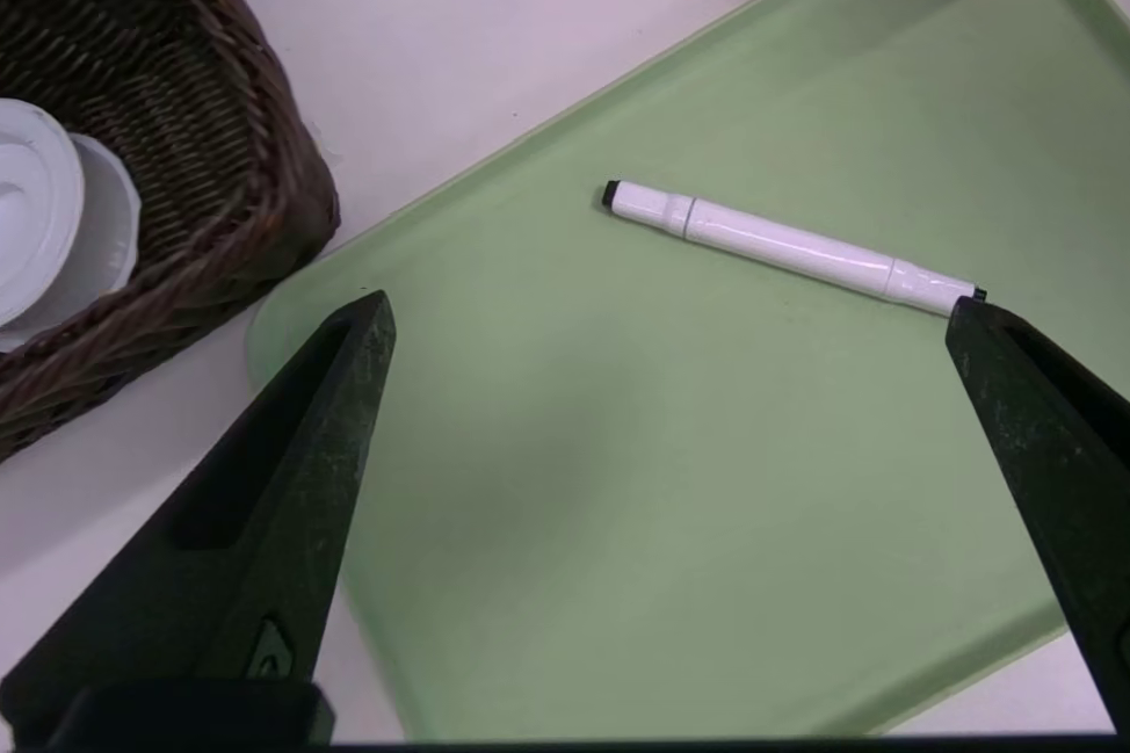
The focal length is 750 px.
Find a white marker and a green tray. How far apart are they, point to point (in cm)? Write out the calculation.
White marker: pixel (842, 263), depth ~ 28.7 cm
Green tray: pixel (693, 545), depth ~ 29.0 cm
Offset across the image ~ 12.3 cm
Depth offset = 29.0 - 28.7 = 0.3 cm
Distance = sqrt(offset across the image**2 + depth offset**2) = sqrt(12.3**2 + 0.3**2) = 12.3 cm
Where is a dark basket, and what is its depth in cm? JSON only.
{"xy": [74, 14], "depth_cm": 32.7}
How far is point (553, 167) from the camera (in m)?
0.326
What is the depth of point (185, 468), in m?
0.330
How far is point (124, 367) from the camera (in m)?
0.308
